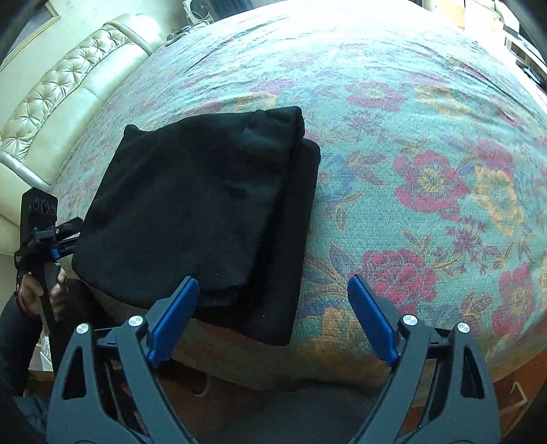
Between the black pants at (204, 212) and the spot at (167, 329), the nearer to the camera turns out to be the spot at (167, 329).
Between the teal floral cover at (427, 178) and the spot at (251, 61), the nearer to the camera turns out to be the teal floral cover at (427, 178).
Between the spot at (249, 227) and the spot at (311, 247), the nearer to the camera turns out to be the spot at (249, 227).
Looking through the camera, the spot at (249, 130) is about 0.159 m away.
